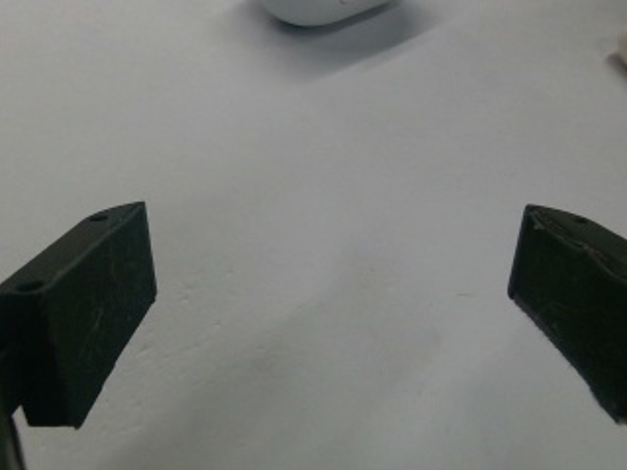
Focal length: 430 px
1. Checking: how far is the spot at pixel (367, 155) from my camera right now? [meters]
Approx. 0.212 m
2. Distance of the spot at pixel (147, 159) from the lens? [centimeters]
Approx. 19.5 cm
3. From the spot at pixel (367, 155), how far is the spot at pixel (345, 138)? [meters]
Approx. 0.015 m
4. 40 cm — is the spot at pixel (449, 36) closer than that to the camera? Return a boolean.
True
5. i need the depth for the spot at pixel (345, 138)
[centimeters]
Approx. 21.7 cm
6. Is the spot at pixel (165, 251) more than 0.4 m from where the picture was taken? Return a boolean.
False
